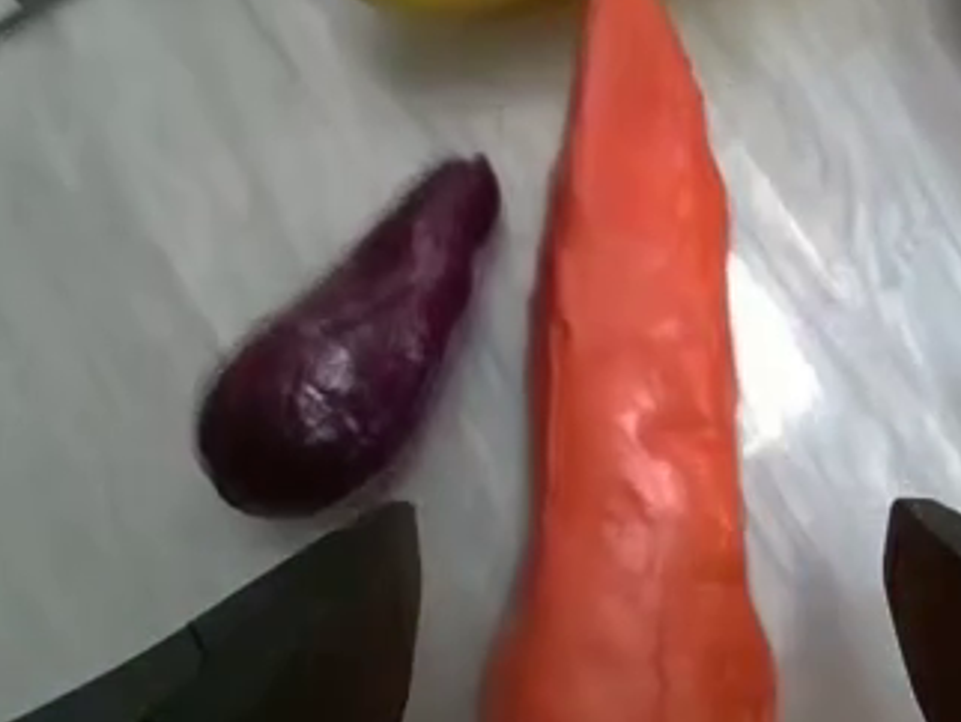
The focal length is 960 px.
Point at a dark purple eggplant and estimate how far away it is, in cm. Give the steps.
Location: (317, 404)
Edge pixels: (219, 494), (482, 251)
Apparent size = √((482 - 219)² + (494 - 251)²) = 358 px
Actual size ≈ 4.7 cm
Distance = focal length · actual size / apparent size = 960 · 4.7 / 358 = 12.6 cm
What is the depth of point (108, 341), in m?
0.147
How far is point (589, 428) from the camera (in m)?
0.108
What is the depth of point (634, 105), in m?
0.120
